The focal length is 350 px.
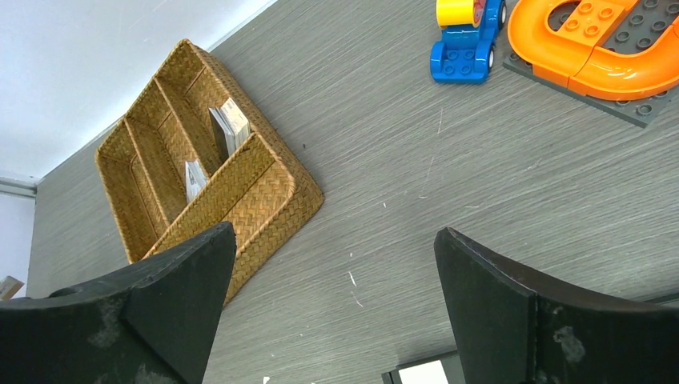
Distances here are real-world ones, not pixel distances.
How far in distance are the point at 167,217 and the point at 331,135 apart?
0.803 ft

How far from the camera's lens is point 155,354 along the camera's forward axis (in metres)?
0.086

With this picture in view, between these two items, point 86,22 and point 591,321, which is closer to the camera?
point 591,321

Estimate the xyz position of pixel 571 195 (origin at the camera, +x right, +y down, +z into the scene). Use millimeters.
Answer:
(191, 2, 285)

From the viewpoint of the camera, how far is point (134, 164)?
1.947ft

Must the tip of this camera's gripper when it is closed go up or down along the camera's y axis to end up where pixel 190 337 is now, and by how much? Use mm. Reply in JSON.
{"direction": "down", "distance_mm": 27}

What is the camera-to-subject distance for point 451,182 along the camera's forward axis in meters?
0.336

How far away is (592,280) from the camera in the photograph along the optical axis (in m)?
0.265

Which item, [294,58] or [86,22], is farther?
[86,22]

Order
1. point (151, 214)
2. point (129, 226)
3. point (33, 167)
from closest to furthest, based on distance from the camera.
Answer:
point (129, 226)
point (151, 214)
point (33, 167)

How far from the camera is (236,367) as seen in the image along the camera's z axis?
406mm

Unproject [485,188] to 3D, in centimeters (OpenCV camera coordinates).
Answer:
(13.3, -0.5, 32.0)

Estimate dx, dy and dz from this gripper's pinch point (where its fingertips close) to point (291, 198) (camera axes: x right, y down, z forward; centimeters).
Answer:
(-4.8, -1.2, 20.1)

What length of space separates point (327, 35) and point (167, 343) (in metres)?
0.449

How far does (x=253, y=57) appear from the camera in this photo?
0.526 meters

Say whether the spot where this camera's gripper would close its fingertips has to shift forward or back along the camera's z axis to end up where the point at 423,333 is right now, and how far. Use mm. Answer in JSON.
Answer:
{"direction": "forward", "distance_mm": 167}

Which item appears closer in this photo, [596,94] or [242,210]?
[596,94]

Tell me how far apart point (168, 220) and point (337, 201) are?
0.233 m

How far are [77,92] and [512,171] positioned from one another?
72.9 cm

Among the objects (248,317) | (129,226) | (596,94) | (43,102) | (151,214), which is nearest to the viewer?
(596,94)

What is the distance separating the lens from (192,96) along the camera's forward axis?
554 mm

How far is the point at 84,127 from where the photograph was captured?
2.323 ft

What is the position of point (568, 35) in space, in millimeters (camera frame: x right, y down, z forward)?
(187, -130, 282)

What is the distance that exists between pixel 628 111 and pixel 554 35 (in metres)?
0.085

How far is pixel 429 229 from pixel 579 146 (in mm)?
145

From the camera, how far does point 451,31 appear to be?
33.7 cm

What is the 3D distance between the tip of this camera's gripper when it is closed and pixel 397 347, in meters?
0.224
